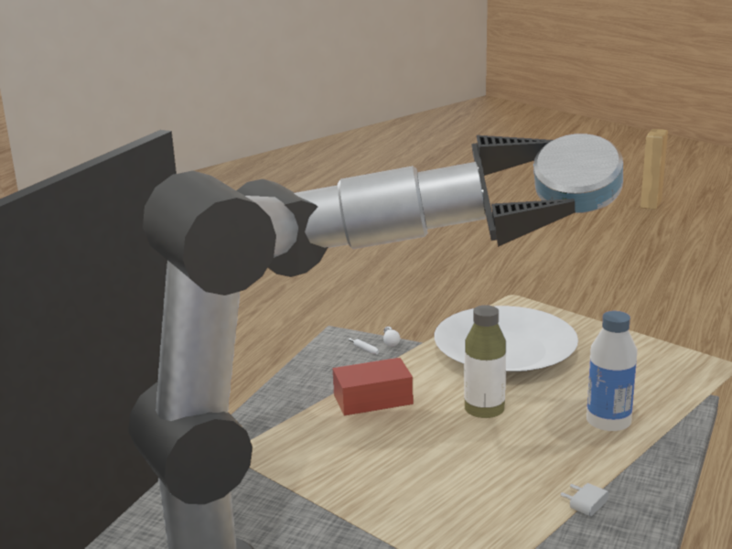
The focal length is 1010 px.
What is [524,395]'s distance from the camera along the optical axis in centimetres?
124.2

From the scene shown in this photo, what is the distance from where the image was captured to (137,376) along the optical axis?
1.452 meters

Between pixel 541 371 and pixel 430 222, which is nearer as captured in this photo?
pixel 430 222

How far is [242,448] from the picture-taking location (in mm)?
842

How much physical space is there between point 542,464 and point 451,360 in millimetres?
257

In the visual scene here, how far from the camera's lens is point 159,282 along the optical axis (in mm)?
1468

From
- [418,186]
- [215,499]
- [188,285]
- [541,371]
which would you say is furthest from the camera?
[541,371]

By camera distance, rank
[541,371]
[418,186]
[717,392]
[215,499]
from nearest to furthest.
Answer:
[215,499] → [418,186] → [541,371] → [717,392]

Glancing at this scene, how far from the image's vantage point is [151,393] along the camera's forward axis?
2.843ft

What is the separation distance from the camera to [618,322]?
3.675ft

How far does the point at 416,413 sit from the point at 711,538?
1.041m

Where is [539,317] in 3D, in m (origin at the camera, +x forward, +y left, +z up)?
(1.397, -0.239, -0.059)

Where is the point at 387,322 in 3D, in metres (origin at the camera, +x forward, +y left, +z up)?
(2.899, -0.061, -0.137)

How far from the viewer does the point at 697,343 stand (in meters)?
2.723

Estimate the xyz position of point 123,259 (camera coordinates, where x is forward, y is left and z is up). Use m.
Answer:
(1.383, 0.331, 0.021)

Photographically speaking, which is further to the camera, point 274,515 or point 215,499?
point 274,515

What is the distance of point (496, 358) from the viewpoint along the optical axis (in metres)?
1.168

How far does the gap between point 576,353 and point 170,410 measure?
2.210ft

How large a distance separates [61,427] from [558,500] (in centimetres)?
65.3

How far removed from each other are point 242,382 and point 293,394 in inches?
53.71

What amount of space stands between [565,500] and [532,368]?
242 mm

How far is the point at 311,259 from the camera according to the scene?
1005mm

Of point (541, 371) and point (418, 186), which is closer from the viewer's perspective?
point (418, 186)
